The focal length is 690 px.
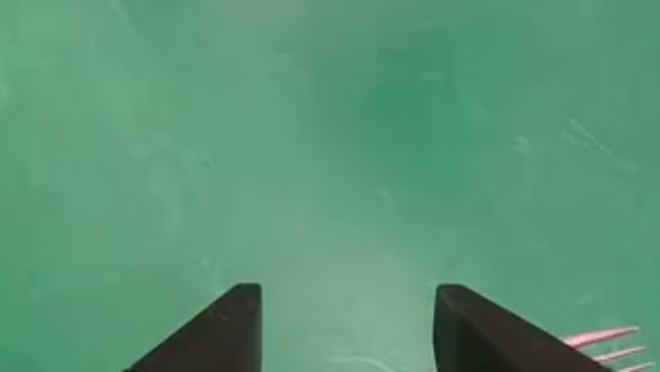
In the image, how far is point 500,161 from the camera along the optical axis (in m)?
0.246

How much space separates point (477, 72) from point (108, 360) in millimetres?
166

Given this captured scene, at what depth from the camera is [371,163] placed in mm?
243

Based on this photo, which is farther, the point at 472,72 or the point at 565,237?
the point at 472,72

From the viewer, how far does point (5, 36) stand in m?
0.254

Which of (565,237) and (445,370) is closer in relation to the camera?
(445,370)

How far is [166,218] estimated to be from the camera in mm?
228

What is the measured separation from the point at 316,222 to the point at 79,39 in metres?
0.116

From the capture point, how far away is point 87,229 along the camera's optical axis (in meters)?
0.224

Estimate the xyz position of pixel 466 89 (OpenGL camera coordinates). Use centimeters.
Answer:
(5.0, 3.5, -25.8)

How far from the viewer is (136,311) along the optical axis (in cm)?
21.4

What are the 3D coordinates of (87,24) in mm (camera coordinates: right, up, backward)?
(-93, 62, -259)

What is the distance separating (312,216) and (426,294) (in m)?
0.045

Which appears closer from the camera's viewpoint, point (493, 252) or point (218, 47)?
point (493, 252)

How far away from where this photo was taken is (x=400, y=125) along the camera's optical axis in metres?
0.250

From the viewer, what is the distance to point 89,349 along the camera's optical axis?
0.681ft

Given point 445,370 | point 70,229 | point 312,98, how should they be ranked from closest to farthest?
point 445,370 → point 70,229 → point 312,98

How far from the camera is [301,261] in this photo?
225 mm

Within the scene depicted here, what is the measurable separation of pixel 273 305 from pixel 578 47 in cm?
15.4

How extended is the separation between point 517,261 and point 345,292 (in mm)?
58

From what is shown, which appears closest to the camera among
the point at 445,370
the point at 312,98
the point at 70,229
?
the point at 445,370

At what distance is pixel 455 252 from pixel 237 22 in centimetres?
12.0

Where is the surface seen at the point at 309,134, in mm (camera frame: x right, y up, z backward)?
(-7, 18, -246)
